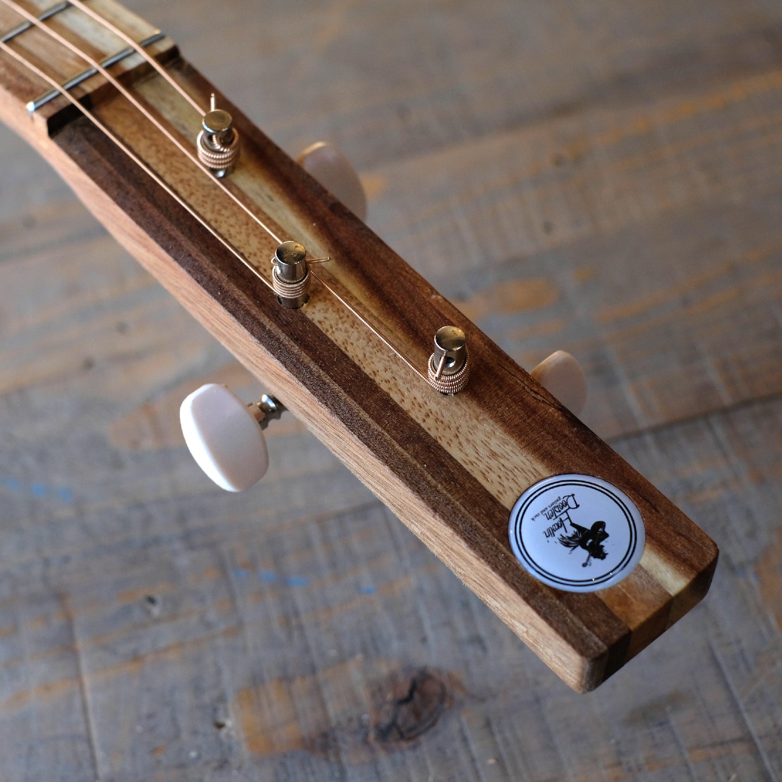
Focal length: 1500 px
Prompt: How wide is the round logo medallion at [577, 532] where the fingers would close on it? In cm, please.
Response: 2.6 centimetres

Prompt: Estimate the physical length of the fret wire at [91, 72] from the picture. In cm, please.
Response: 3.5 centimetres

Prompt: Which sits in front relative to the camera, the fret wire at [91, 72] or the round logo medallion at [577, 532]?
Response: The round logo medallion

